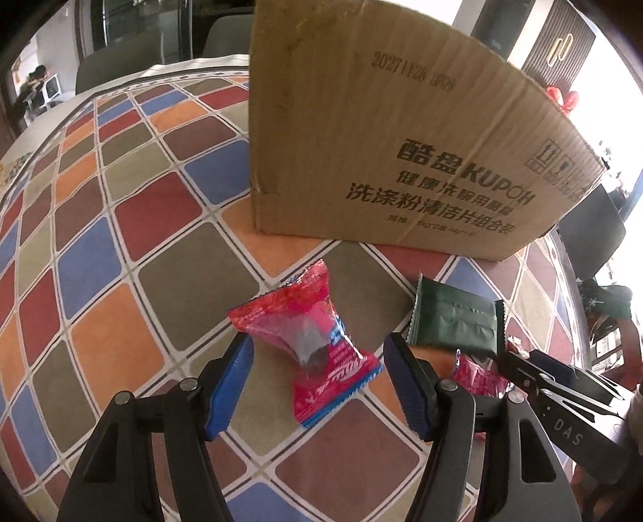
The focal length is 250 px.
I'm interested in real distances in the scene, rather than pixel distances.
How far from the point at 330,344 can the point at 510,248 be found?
18.1cm

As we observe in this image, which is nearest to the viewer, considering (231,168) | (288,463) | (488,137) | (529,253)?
(488,137)

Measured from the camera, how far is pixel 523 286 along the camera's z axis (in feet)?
0.64

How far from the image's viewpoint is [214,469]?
9.6 cm

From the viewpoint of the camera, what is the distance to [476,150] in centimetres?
8.8

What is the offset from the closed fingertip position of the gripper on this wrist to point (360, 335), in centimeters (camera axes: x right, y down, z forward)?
(2.6, 0.3, 1.6)

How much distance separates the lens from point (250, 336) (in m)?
0.11

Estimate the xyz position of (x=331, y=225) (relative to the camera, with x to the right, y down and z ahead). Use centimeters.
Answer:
(0.8, -3.0, 15.3)

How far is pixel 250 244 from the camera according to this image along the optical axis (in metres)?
0.16

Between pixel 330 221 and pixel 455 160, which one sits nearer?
pixel 455 160

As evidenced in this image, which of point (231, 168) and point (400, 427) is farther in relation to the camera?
point (231, 168)

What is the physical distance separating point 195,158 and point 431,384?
9.58 inches

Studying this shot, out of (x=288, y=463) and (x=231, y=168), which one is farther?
(x=231, y=168)

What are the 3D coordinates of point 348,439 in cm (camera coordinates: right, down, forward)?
(1.7, 9.4, 11.7)

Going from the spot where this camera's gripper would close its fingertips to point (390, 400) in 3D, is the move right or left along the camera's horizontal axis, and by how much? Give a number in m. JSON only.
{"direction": "right", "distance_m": 0.044}

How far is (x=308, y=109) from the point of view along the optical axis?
7.9cm

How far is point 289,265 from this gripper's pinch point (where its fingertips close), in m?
0.05

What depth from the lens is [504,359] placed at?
138 millimetres

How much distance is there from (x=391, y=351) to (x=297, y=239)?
9.9 cm

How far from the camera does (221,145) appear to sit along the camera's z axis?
0.20 meters

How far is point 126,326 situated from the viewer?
121mm

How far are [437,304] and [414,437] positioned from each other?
90 mm

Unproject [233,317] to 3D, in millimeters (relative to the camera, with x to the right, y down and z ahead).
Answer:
(-42, 21, 115)

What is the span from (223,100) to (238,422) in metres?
0.35

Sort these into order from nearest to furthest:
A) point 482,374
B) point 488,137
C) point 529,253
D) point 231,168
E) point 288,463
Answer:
point 488,137 → point 288,463 → point 482,374 → point 231,168 → point 529,253

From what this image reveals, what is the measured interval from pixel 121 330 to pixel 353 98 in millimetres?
178

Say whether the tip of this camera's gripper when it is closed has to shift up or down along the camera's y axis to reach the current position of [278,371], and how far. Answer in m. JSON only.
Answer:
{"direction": "down", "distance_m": 0.020}
